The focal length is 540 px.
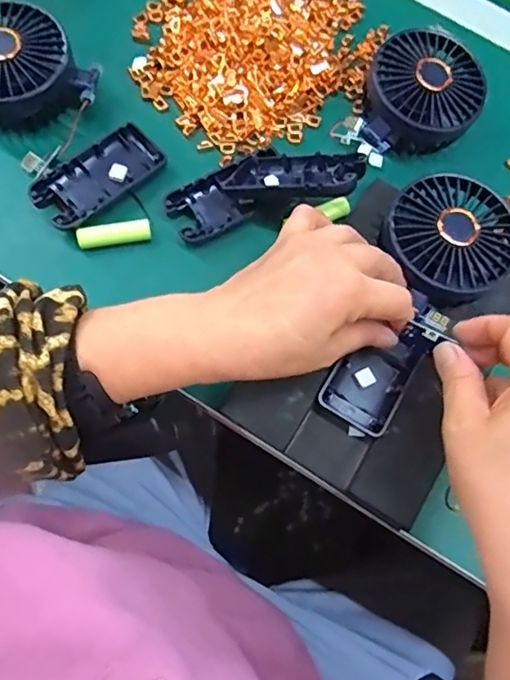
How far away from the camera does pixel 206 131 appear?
409mm

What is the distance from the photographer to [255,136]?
1.350 feet

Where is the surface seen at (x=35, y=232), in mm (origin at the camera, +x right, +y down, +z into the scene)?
(-155, -76, 379)

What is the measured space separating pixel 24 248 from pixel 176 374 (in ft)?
0.60

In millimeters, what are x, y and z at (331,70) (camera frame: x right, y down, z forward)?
(61, -216, 429)

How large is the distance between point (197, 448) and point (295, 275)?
0.39m

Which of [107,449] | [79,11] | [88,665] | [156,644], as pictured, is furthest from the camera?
[79,11]

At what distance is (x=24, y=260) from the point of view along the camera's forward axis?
1.240 feet

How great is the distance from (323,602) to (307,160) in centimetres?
44.4

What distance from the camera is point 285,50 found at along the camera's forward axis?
1.377 feet

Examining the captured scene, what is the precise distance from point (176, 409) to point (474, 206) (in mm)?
367

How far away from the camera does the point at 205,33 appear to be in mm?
416

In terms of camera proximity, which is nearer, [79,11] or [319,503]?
[79,11]

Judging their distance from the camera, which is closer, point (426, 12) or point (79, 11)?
point (79, 11)

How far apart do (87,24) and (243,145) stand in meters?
0.16

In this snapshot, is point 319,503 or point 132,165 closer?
point 132,165

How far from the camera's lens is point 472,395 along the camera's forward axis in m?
0.27

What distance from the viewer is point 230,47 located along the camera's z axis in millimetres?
410

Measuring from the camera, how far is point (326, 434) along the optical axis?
0.34 m

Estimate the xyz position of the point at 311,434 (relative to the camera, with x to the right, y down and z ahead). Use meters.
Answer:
(0.036, 0.059, 0.337)

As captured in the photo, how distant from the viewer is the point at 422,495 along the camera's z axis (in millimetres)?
329

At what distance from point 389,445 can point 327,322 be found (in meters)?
0.10

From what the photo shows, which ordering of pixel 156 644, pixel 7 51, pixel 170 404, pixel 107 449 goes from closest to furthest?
pixel 156 644, pixel 107 449, pixel 7 51, pixel 170 404
